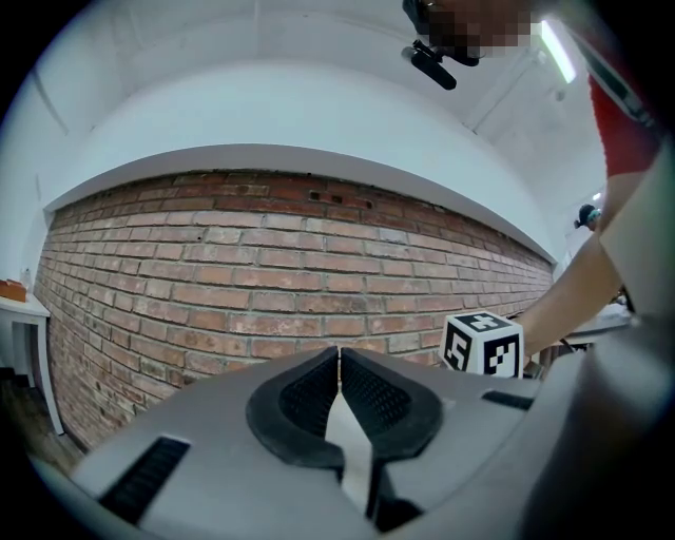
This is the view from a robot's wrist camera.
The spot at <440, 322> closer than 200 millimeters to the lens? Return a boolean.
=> False
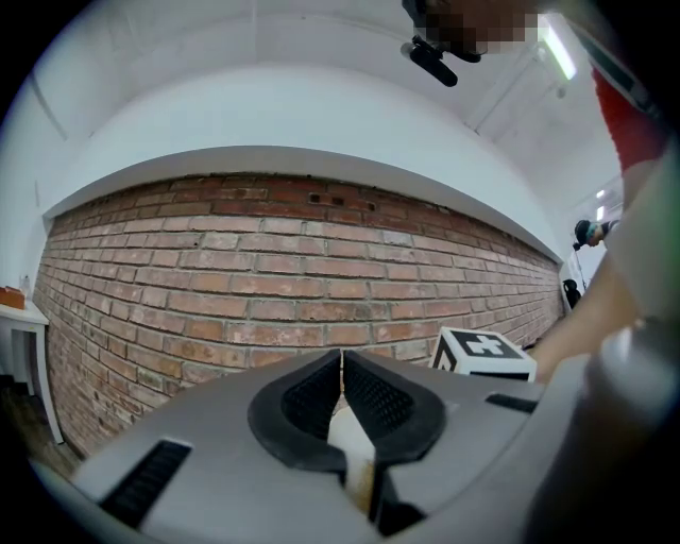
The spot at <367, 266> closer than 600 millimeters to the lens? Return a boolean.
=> True
